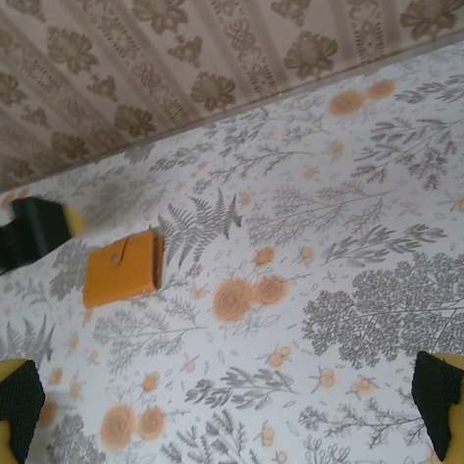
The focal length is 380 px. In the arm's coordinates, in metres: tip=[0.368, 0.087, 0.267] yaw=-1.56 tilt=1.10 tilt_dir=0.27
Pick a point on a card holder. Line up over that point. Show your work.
Card holder: at (125, 270)
Going straight down, the gripper lands at: (380, 447)
Offset right in the picture ~ -0.245 m
Offset up in the picture ~ 0.197 m
Picture right, in the arm's axes = (cos(yaw), sin(yaw)) = (cos(-1.56), sin(-1.56)) = (0.011, -1.000)
Picture up, in the arm's axes = (-sin(yaw), cos(yaw)) = (1.000, 0.011)
Move = offset right * picture right + offset up * picture up = -0.245 * (0.011, -1.000) + 0.197 * (1.000, 0.011) = (0.194, 0.247) m
New position = tip + move = (0.368, 0.087) + (0.194, 0.247) = (0.562, 0.334) m
Length of the move = sqrt(0.194**2 + 0.247**2) = 0.314 m
Lined up already (within 0.02 m)? 0.314 >= 0.02, so no
